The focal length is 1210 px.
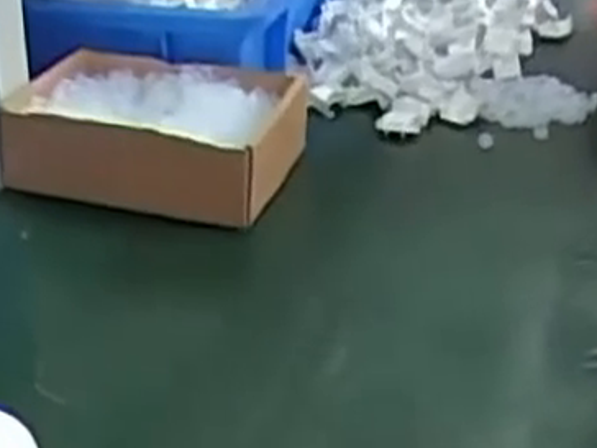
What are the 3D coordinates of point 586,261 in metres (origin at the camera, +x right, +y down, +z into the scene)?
(0.160, 0.022, 0.692)

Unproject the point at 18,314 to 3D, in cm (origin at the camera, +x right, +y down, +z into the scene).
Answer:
(-14.8, 4.8, 63.1)

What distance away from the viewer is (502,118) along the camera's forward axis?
0.891 m

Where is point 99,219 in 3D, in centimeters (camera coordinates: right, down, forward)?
(-12.3, -0.3, 74.2)

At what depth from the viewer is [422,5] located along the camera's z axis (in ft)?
3.509

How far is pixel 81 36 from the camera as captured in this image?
87.6 centimetres

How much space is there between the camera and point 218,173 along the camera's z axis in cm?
74.2

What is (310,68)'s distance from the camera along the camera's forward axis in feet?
3.125

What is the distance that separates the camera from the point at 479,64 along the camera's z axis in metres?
0.977

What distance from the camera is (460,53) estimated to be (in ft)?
3.193

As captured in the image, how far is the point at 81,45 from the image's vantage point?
2.888ft

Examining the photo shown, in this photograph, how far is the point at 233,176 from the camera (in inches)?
29.19
